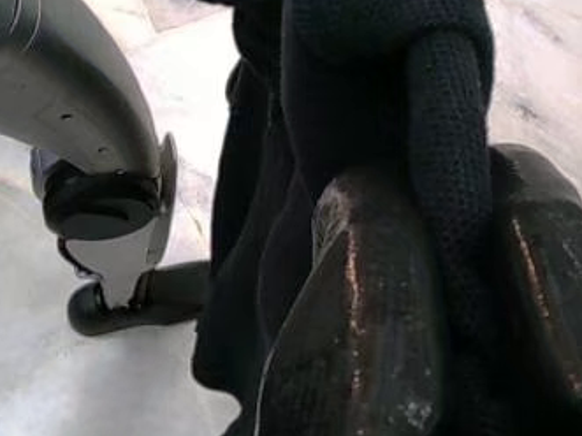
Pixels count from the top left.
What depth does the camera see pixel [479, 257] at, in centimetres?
Approx. 6.8 cm

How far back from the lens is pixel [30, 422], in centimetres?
Approx. 73.5 cm

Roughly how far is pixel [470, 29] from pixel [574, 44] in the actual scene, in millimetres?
Approx. 1026 mm

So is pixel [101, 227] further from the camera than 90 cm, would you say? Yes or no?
No

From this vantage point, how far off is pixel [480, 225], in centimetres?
Approx. 6.9 cm

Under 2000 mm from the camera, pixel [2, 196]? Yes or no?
Yes

